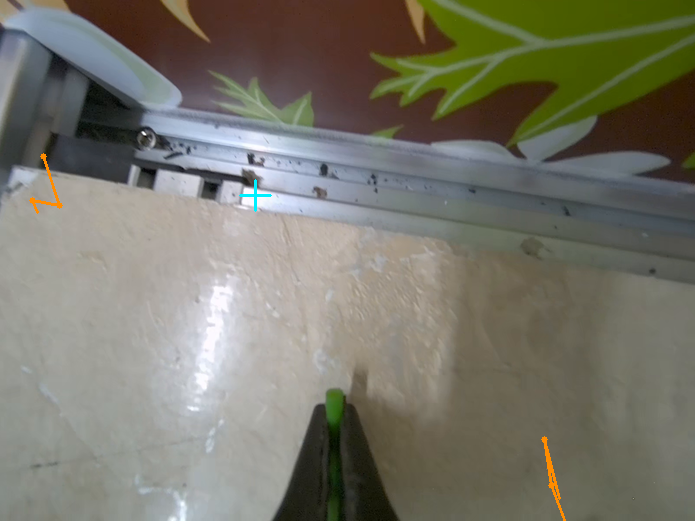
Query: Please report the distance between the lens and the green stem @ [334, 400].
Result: 9 cm
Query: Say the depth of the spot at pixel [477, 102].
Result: 12 cm
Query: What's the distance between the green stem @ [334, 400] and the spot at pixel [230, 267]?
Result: 6 cm
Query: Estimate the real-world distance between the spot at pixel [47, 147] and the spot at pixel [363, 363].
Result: 16 cm
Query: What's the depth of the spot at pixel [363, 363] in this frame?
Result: 10 cm
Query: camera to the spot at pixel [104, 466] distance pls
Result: 10 cm
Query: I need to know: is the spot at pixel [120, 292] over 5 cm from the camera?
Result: Yes
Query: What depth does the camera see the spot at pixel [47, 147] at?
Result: 12 cm
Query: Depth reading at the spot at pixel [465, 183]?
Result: 16 cm
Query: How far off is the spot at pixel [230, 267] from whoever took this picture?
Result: 10 cm
